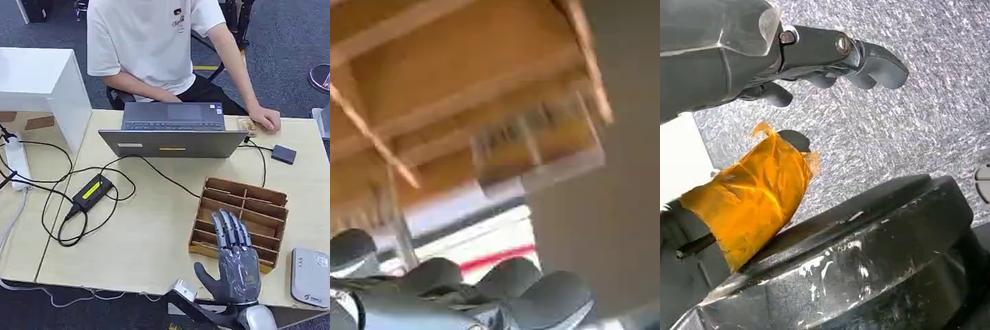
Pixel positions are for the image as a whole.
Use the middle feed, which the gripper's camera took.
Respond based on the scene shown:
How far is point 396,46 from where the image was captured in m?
0.253

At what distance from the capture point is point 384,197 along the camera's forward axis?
26.8cm

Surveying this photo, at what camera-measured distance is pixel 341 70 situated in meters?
0.233

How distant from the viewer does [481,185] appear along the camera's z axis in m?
0.247
